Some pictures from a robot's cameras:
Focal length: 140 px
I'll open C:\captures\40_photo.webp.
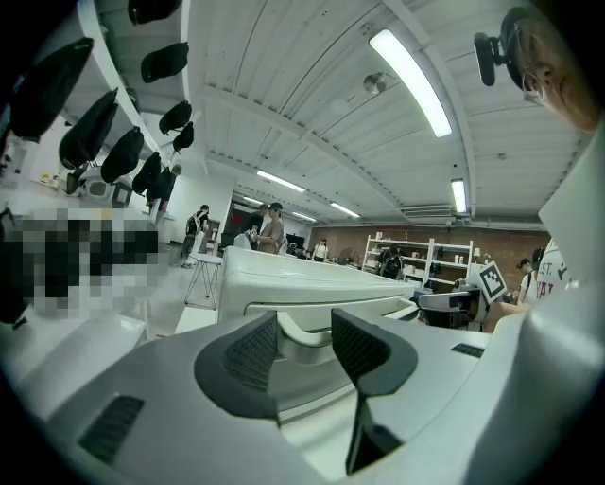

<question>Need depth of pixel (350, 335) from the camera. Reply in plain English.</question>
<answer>From where the picture was taken, pixel (350, 335) is about 0.08 m away.</answer>
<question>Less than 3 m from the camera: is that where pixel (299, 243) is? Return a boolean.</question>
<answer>False</answer>
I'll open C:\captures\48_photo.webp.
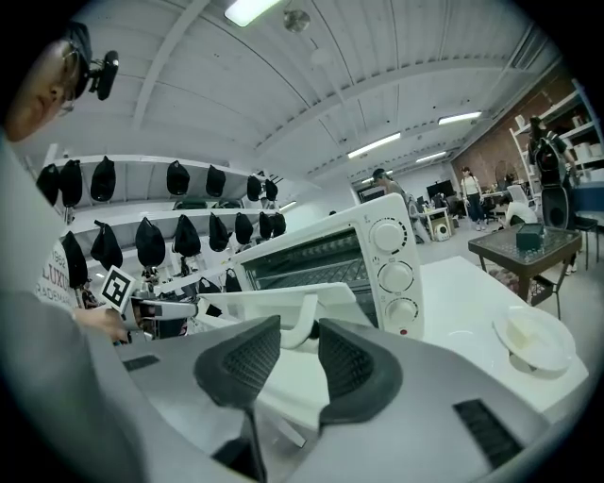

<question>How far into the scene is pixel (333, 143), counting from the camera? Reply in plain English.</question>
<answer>The camera is separated from pixel (333, 143) by 2.76 m.</answer>
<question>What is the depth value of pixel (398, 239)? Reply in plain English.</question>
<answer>The estimated depth of pixel (398, 239) from the camera is 0.17 m.</answer>
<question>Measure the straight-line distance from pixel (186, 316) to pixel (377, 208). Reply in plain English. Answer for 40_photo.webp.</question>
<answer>Pixel (377, 208) lies at a distance from pixel (186, 316) of about 5.05 m.</answer>
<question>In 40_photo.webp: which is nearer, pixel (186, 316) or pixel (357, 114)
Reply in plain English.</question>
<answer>Weighing pixel (186, 316) against pixel (357, 114) for camera distance, the nearer is pixel (186, 316).</answer>
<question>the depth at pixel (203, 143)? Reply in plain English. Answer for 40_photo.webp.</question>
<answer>Pixel (203, 143) sits 2.34 m from the camera.</answer>
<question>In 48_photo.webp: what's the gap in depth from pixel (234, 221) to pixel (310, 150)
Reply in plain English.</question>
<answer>Seen from the camera, pixel (310, 150) lies further off than pixel (234, 221) by about 1.59 m.</answer>
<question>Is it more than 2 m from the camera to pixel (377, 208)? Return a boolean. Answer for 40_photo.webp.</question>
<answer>True</answer>
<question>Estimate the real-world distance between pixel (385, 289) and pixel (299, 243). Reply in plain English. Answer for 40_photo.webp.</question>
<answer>A straight line from pixel (385, 289) to pixel (299, 243) would be 5.11 m long.</answer>
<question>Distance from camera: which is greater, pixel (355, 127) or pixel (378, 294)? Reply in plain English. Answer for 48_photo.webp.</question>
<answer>For pixel (355, 127) versus pixel (378, 294), the deeper object is pixel (355, 127).</answer>
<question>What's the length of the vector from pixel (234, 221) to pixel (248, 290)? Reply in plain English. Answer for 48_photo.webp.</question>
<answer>Between pixel (234, 221) and pixel (248, 290), the distance is 1.03 m.</answer>
